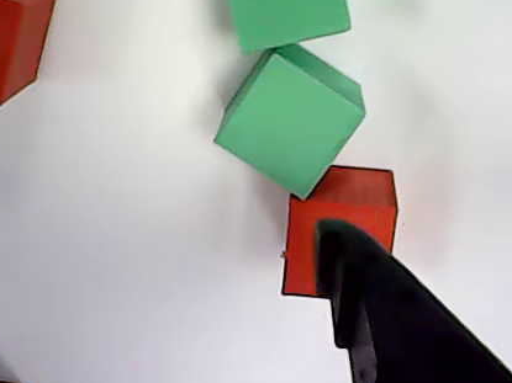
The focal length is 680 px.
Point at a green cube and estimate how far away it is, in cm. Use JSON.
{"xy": [296, 110], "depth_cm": 13.2}
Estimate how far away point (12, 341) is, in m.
0.17
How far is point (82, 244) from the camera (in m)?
0.16
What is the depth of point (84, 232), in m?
0.16
